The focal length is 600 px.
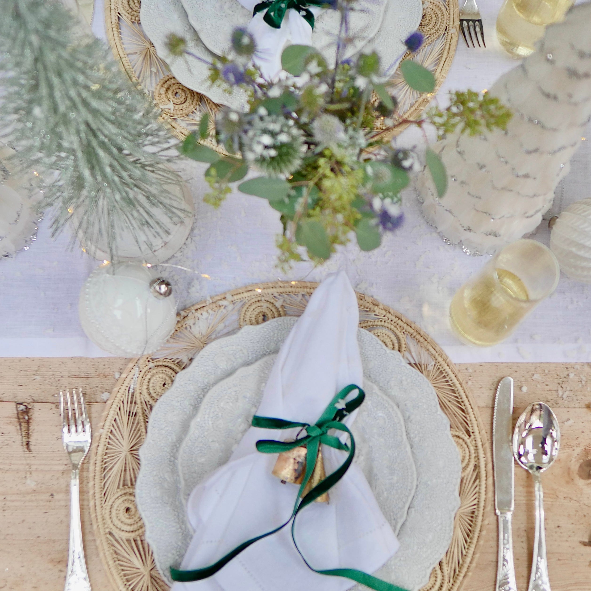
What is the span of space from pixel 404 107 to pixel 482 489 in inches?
21.4

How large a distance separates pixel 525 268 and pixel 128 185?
480mm

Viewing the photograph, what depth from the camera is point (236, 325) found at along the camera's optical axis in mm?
843

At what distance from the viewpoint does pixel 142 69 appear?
34.4 inches

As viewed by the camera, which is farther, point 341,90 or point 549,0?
point 549,0

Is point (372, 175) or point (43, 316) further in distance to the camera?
point (43, 316)

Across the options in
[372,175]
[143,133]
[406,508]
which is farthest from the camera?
[406,508]

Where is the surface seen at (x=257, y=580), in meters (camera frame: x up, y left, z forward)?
(-0.34, 0.04, 0.71)

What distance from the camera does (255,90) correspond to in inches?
22.6

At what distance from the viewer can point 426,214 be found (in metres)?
0.86

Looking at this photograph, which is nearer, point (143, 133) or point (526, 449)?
point (143, 133)

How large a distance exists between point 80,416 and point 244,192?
471 mm

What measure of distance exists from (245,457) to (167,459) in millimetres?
116

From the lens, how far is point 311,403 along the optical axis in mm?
734

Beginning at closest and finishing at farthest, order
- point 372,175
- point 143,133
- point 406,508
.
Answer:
point 372,175 → point 143,133 → point 406,508

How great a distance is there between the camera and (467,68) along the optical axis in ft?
2.94

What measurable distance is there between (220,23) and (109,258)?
1.17 feet

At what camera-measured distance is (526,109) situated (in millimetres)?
593

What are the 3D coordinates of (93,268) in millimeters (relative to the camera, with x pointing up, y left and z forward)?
(38, 284, 855)

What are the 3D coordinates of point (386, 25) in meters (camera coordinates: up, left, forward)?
(0.38, -0.13, 0.84)

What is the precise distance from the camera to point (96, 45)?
0.57 m

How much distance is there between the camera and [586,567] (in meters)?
0.82

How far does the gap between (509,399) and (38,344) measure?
2.16 ft
